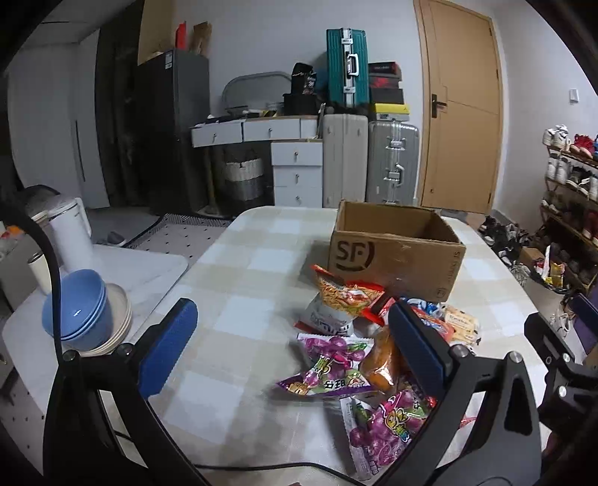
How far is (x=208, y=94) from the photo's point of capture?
68.91 inches

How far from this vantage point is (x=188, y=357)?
0.825 ft

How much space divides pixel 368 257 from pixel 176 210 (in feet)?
6.536

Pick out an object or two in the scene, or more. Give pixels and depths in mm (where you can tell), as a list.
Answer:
- white kettle (71, 232)
- checked table (239, 284): 392 mm
- orange noodle bag (344, 294): 244 mm

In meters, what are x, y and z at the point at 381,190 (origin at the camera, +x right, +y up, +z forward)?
(0.612, 0.306, 1.493)

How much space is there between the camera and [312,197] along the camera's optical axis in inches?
65.52

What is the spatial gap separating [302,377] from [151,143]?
217.6 centimetres

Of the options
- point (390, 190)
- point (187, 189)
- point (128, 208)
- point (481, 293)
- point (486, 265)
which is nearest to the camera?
point (481, 293)

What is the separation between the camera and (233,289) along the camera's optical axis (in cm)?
38.2

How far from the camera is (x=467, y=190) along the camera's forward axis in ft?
5.775

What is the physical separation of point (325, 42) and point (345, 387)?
219.7cm

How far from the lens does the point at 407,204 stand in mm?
1487

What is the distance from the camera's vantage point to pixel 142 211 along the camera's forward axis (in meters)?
2.077

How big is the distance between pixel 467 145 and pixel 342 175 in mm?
1367

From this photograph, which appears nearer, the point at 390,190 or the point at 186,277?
the point at 186,277

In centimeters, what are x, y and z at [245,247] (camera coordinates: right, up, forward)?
(-10.5, -2.8, 50.5)

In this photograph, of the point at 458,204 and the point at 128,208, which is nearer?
the point at 458,204

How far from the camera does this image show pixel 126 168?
1876 mm
